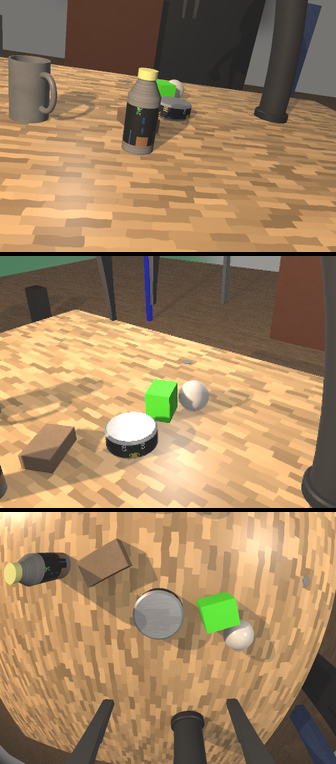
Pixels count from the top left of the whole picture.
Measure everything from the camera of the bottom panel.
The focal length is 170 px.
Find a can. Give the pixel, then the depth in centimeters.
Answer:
(159, 613), 27.6 centimeters

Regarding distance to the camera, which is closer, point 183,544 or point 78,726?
point 183,544

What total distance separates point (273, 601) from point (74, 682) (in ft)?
1.612

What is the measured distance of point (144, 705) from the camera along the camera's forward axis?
1.346ft

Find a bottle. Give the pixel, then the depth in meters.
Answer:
(37, 568), 0.187 meters

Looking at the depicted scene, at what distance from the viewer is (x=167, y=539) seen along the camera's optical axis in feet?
0.845

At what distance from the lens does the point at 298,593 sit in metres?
0.283

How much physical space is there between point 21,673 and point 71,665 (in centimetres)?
22.1

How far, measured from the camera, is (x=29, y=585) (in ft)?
0.648

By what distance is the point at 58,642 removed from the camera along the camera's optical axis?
1.126ft

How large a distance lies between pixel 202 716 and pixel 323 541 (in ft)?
1.712

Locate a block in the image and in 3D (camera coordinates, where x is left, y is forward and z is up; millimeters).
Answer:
[218, 612], at (-76, 252, 39)

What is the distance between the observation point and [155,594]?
26.3 cm

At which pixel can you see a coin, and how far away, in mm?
(306, 580), 268 mm

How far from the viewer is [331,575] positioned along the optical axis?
0.255 m

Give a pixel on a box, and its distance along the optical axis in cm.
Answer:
[104,562], 24.9 cm

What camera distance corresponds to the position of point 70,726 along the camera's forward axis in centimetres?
47.7

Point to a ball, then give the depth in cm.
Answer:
[239,636], 26.8 cm

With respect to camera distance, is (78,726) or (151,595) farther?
(78,726)

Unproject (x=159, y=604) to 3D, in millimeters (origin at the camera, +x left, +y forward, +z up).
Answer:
(13, 270, 53)

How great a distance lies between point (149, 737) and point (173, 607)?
41.3 centimetres

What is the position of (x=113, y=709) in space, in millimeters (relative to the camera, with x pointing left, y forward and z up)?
(146, 423, -192)
